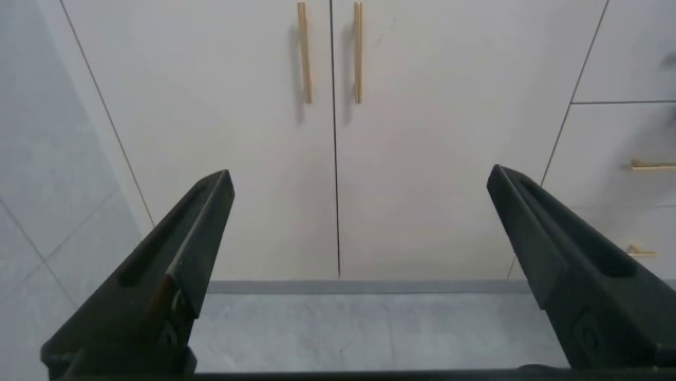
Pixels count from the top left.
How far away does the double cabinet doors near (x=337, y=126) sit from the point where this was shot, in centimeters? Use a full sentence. Measured from the camera, the double cabinet doors near (x=337, y=126) is 61.6 centimeters away.
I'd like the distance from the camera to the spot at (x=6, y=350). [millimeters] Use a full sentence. The estimated depth of the spot at (x=6, y=350) from the camera is 472 millimeters.
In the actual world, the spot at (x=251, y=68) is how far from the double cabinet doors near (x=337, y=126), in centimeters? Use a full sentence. Measured point to point, the spot at (x=251, y=68) and the double cabinet doors near (x=337, y=126) are 17.3 centimeters apart.
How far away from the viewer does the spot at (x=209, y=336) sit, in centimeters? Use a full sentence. Looking through the camera, the spot at (x=209, y=336) is about 86.2 centimeters away.
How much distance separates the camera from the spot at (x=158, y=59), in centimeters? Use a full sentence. In camera coordinates, the spot at (x=158, y=59) has a depth of 55.3 centimeters.
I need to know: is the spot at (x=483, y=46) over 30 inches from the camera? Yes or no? no
